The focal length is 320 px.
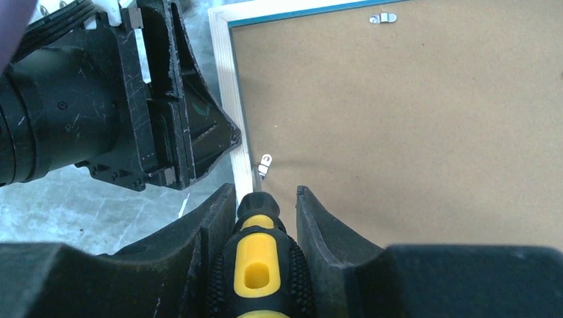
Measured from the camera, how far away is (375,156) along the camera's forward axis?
268 millimetres

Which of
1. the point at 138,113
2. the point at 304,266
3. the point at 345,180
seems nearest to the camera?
the point at 304,266

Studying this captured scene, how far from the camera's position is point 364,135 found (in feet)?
0.880

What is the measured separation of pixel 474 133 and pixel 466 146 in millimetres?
14

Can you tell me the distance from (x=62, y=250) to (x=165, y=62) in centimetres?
14.3

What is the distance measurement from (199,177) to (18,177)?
85 mm

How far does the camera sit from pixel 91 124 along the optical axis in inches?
5.69

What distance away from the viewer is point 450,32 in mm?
273

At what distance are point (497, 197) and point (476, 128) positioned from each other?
0.061m

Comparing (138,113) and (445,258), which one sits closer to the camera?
(445,258)

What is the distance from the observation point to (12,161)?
0.122m

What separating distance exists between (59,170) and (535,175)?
40.8 centimetres

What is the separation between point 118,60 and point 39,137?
0.046m

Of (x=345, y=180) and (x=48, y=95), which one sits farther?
(x=345, y=180)

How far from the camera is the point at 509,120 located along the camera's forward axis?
272 mm

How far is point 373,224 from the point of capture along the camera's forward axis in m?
0.266

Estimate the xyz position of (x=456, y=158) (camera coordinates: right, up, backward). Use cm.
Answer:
(14.8, 0.1, -27.0)

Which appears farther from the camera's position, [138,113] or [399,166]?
[399,166]

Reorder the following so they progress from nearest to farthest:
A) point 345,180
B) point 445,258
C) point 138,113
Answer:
point 445,258 → point 138,113 → point 345,180

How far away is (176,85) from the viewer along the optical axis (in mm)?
161

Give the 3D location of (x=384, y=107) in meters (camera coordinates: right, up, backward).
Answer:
(0.087, 0.044, -0.269)

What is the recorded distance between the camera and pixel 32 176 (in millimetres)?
135

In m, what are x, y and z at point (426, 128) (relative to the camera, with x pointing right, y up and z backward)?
(0.123, 0.026, -0.270)
